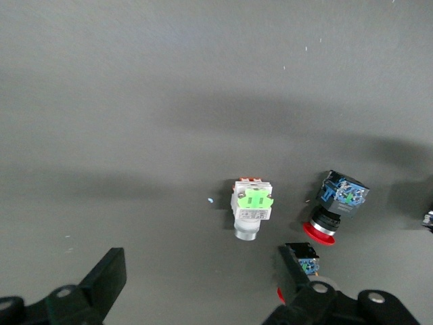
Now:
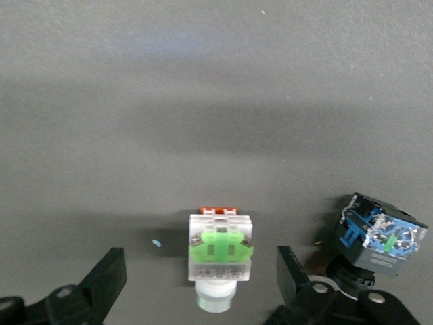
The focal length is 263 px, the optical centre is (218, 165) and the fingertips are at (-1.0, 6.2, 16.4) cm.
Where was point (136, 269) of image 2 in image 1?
[195, 217]
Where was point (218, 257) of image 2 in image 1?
[253, 205]
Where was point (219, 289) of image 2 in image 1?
[250, 225]
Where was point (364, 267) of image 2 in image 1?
[334, 212]
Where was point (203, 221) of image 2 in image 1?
[244, 185]
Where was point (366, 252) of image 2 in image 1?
[335, 203]
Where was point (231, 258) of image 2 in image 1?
[260, 205]
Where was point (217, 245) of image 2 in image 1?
[253, 198]
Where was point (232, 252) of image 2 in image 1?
[261, 202]
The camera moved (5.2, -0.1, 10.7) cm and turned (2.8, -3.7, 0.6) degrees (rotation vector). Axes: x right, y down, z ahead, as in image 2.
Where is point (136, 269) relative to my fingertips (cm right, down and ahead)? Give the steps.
Same point in image 1: (195, 217)
Lens distortion: small
Without the rotation = (195, 217) rotated by (-2.8, 3.7, -0.6) degrees = (213, 230)
Shift in x = 213 - 136 = 77 px
Pixels from centre = 213 - 218 = -5 px
Depth = (focal length · move right - pixels from centre · move ahead) / shift = (263 · 5.2 - (-5) · 10.7) / 77 = (1367.6 - (-53.5)) / 77 = 1421.1 / 77 = 18.5 cm
Right of the camera = (x - centre x) · depth / focal length = (136 - 218) · 18.5 / 263 = -5.8 cm
Down from the camera = (y - centre y) · depth / focal length = (269 - 165) · 18.5 / 263 = 7.3 cm
Offset = (right, down, depth) - fingertips = (-5.8, 7.3, 18.5) - (-1.0, 6.2, 16.4) = (-4.8, 1.1, 2.1) cm
If I closed now, would that point be between the fingertips? no
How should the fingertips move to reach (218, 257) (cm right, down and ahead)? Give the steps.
Same point in image 1: (253, 205)
Lens distortion: small
Without the rotation = (253, 205) rotated by (-2.8, 3.7, -0.6) degrees = (271, 218)
Shift in x = 271 - 218 = 53 px
Pixels from centre = 271 - 218 = 53 px
Depth = (focal length · move right - pixels from centre · move ahead) / shift = (263 · 5.2 - 53 · 10.7) / 53 = (1367.6 - 567.1) / 53 = 800.5 / 53 = 15.1 cm
Right of the camera = (x - centre x) · depth / focal length = (218 - 218) · 15.1 / 263 = 0.0 cm
Down from the camera = (y - centre y) · depth / focal length = (257 - 165) · 15.1 / 263 = 5.3 cm
Offset = (right, down, depth) - fingertips = (0.0, 5.3, 15.1) - (-1.0, 6.2, 16.4) = (1.0, -0.9, -1.3) cm
If I closed now, would that point be between the fingertips? yes
